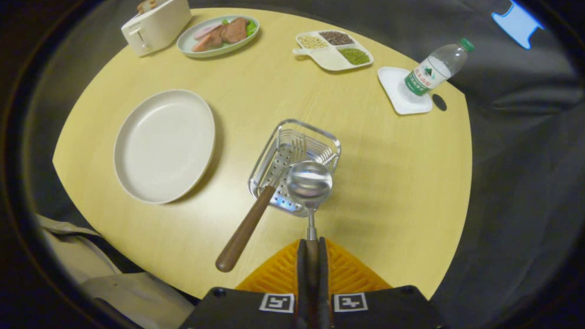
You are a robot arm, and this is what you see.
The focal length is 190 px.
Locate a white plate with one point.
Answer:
(x=164, y=144)
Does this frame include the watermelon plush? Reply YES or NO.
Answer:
NO
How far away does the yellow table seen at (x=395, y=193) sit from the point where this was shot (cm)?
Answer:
30.3 centimetres
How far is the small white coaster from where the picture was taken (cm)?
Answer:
35.1 centimetres
